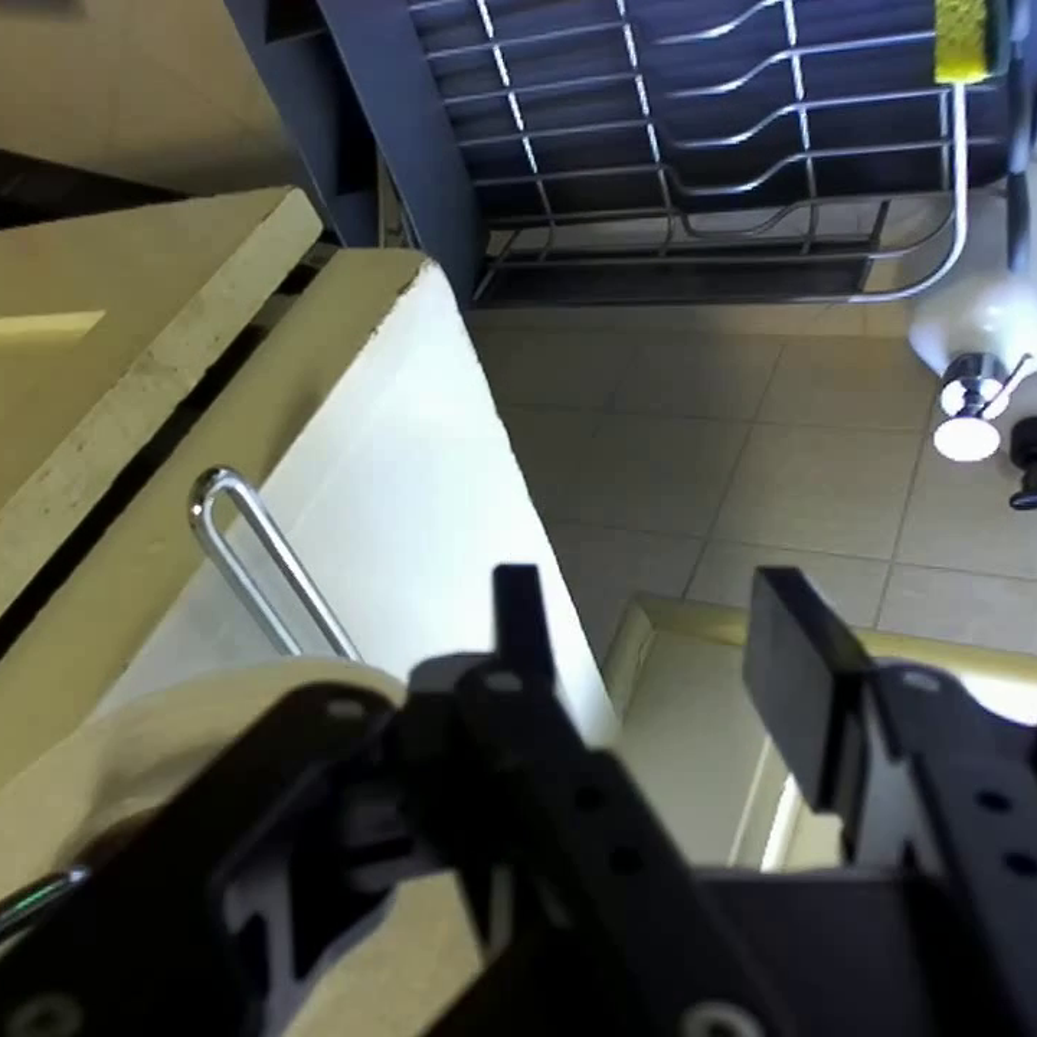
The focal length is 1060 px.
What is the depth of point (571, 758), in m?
0.103
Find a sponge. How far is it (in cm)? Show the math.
Location: (964, 59)
Edges: (935, 41), (1006, 41)
Apparent span = 1006 - 935 = 71 px
Real span: about 2.8 cm
Depth = focal length * real span / apparent span = 1060 * 2.8 / 71 = 41.8 cm
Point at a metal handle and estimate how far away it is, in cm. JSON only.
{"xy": [221, 480], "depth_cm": 27.4}
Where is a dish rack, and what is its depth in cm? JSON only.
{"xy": [650, 153], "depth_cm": 64.6}
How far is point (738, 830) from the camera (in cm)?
53.4
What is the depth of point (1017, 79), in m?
0.477
